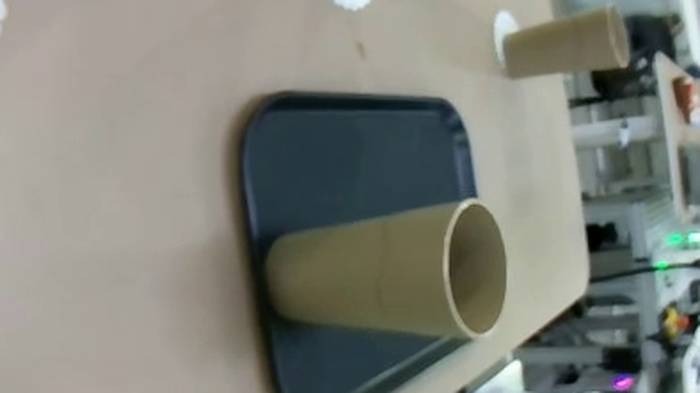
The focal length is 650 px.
Query: Is the measured width of the tan cup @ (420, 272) above 30 millimetres?
Result: yes
Query: Is the black tray @ (329, 159) down or up from the tan cup, going by the image?
Result: up
